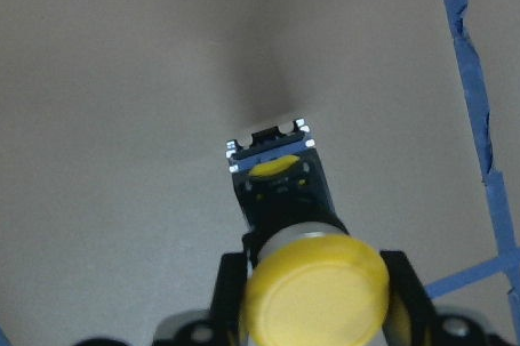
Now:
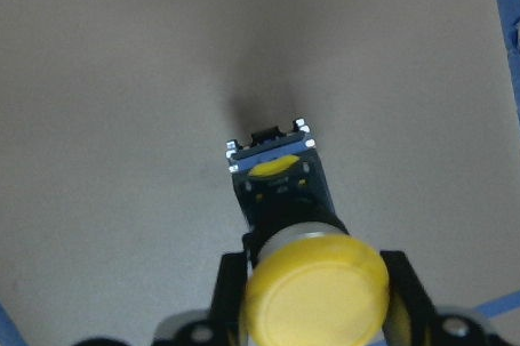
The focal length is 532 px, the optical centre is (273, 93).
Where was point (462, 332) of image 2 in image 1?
on the gripper
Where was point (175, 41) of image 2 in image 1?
[138, 31]
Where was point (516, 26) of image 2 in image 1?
[460, 15]
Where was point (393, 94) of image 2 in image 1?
[347, 80]
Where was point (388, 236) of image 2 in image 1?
[346, 217]
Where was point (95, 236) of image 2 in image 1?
[64, 221]
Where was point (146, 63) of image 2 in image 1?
[111, 52]
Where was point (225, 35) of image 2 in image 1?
[186, 25]
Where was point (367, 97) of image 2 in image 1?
[323, 83]
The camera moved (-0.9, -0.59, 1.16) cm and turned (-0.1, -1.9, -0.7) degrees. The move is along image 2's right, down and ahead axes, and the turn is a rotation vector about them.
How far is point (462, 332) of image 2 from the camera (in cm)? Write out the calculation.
Match in image 1: it moves with the camera, so can't triangulate
Depth by eye ≈ 11.0 cm
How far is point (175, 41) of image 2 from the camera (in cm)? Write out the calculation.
Match in image 1: (138, 31)
Lens distortion: small
Without the rotation = (138, 31) rotated by (0.1, 1.9, 0.7) degrees = (157, 29)
Shift in x = 157 - 175 = -18 px
Pixels from centre = 157 - 273 = -116 px
Depth = (focal length × move right - pixels from centre × move ahead) / shift = (532 × (-0.9) - (-116) × 1.16) / (-18) = (-478.8 - (-134.56)) / (-18) = -344.24 / (-18) = 19.1 cm
